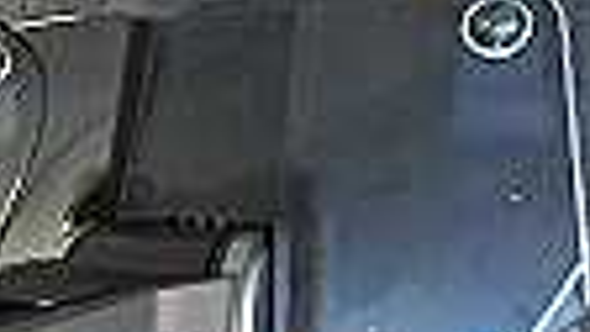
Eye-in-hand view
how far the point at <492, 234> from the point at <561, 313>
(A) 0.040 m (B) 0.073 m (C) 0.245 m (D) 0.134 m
B
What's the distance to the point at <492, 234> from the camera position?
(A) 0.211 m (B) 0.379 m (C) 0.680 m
B
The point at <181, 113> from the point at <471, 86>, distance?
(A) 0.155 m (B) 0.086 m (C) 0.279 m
C
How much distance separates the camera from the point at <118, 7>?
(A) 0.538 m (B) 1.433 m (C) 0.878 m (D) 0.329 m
A
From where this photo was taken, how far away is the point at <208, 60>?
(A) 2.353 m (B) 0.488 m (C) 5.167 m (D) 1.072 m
B
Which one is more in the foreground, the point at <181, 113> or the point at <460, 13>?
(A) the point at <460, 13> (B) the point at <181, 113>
A
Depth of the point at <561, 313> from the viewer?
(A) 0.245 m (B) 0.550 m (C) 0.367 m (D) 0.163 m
C
